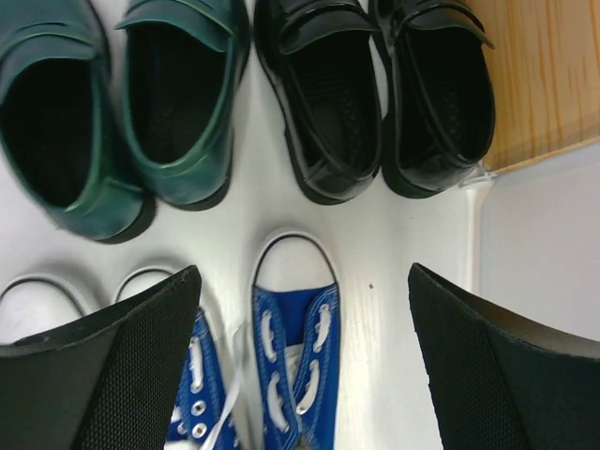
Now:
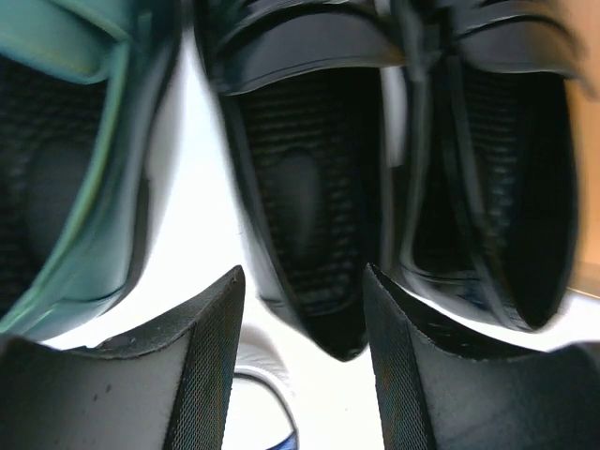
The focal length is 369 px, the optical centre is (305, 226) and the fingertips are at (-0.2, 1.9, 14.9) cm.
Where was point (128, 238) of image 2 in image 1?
[229, 153]
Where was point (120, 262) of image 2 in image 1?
[224, 166]
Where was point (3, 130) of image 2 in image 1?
[160, 93]
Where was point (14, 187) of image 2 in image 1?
[165, 123]
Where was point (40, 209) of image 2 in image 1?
[178, 134]
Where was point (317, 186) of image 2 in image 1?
[338, 120]
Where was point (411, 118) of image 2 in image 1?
[389, 79]
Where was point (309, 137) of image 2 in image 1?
[331, 91]
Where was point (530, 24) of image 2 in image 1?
[445, 9]
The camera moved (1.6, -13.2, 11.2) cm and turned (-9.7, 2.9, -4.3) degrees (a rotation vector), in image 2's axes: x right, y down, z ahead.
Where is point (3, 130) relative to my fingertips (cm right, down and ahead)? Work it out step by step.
Match in image 1: (160, 93)
Lens distortion: small
Without the rotation = (160, 93) rotated by (9.7, -2.9, 4.3) degrees = (139, 0)
Shift in x = 139 − 3 = 136 px
Pixels from centre = 139 − 305 = -166 px
Depth = (focal length × move right − pixels from centre × move ahead) / shift = (369 × 1.6 − (-166) × 11.2) / 136 = (590.4 − (-1859.2)) / 136 = 2449.6 / 136 = 18.0 cm
Right of the camera ≈ -15.0 cm
Down from the camera ≈ -4.8 cm
From the fingertips = (right, down, depth) − fingertips = (-15.0, -4.8, 18.0) − (-0.2, 1.9, 14.9) = (-14.8, -6.7, 3.1) cm
Between the fingers? no
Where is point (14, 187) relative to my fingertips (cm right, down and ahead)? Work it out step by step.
Match in image 1: (165, 123)
Lens distortion: small
Without the rotation = (165, 123) rotated by (9.7, -2.9, 4.3) degrees = (144, 36)
Shift in y = 36 − 187 = -151 px
Pixels from centre = 36 − 226 = -190 px
Depth = (focal length × move down − pixels from centre × move ahead) / shift = (369 × (-13.2) − (-190) × 11.2) / (-151) = (-4870.8 − (-2128)) / (-151) = -2742.8 / (-151) = 18.2 cm
Right of the camera ≈ -14.6 cm
Down from the camera ≈ -1.9 cm
From the fingertips = (right, down, depth) − fingertips = (-14.6, -1.9, 18.2) − (-0.2, 1.9, 14.9) = (-14.4, -3.8, 3.3) cm
Between the fingers? no
